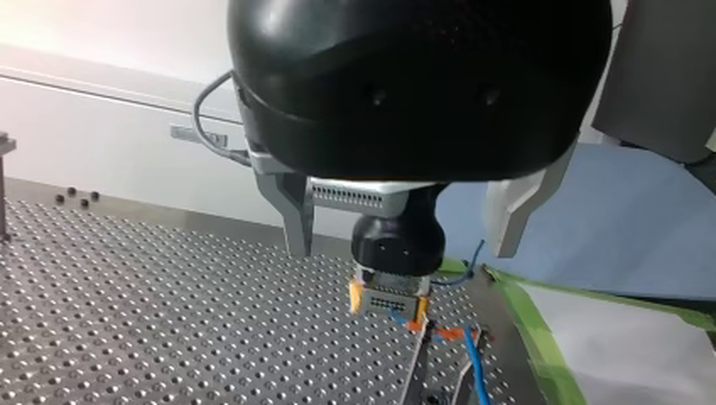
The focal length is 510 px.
If you stretched a string from the spot at 568,291 straight to the spot at 471,302, how long would it be in cm?
Answer: about 19.9 centimetres
Does the spot at 566,336 sit beyond the 100 centimetres mark from the camera? Reply YES or NO.
Answer: NO
distance from the spot at 566,336 to the spot at 137,223 in cm?
Answer: about 52.7 centimetres
How far is the spot at 471,302 from where the picture was taken in cm?
Answer: about 61.8 centimetres
Say which is more distant from the camera: the spot at 287,313 or the spot at 119,129.
Answer: the spot at 119,129
camera to the spot at 568,291 distance pls
Measure in cm.
Answer: about 73.4 centimetres
Of the spot at 137,223 and the spot at 590,243, which has the smaller depth?
Answer: the spot at 137,223
